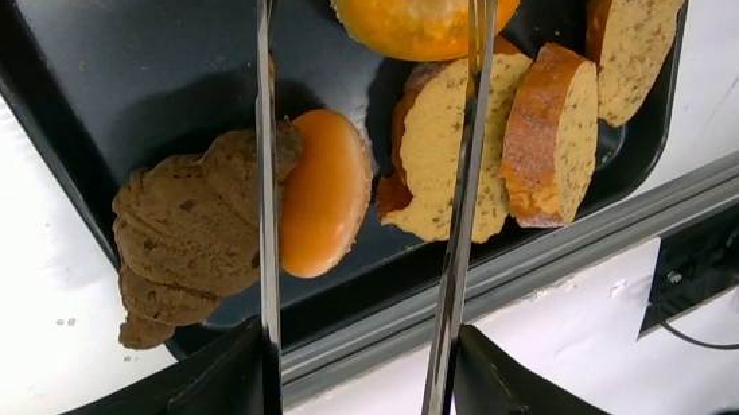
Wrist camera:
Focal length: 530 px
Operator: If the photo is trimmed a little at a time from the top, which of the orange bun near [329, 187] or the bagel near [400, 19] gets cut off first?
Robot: the bagel
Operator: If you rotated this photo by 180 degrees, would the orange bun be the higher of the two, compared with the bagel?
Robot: yes
